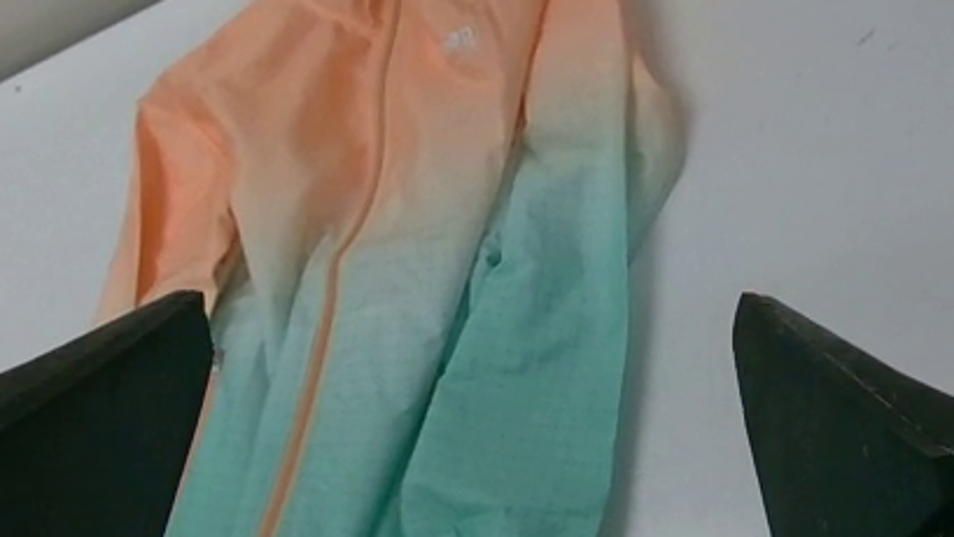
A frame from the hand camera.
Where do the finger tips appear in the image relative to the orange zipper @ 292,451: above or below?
The finger tips appear above the orange zipper @ 292,451 in the image.

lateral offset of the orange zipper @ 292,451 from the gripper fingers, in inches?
Approximately 4.8 in left.

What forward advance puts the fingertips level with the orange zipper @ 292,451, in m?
Roughly 0.157 m.

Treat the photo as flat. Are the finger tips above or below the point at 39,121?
The finger tips appear below the point at 39,121 in the photo.

